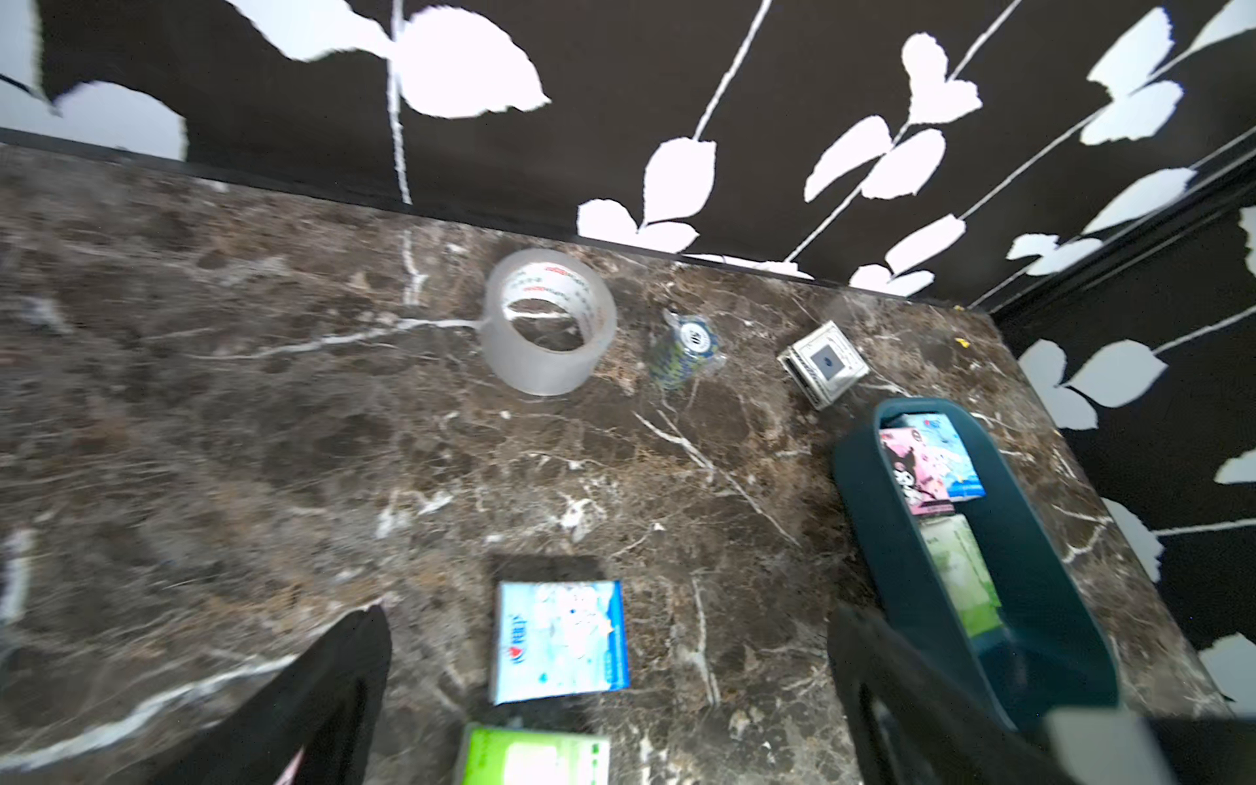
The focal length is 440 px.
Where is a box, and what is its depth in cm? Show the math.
Pixel: (560, 623)
Edge pixels: (496, 643), (624, 632)
Span in the image = sqrt((624 - 496)**2 + (643 - 632)**2) = 128 px
Real span ~ 7.1 cm
Distance from the camera = focal length * real span / span in the image = 440 * 7.1 / 128 = 24.4 cm
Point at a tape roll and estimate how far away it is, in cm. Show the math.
Pixel: (538, 273)
Edge pixels: (539, 394), (558, 252)
Span in the image = sqrt((558 - 539)**2 + (394 - 252)**2) = 143 px
Real span ~ 10.6 cm
Distance from the camera = focal length * real span / span in the image = 440 * 10.6 / 143 = 32.6 cm
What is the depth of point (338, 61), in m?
0.300
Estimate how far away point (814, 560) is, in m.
0.362
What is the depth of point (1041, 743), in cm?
17.1
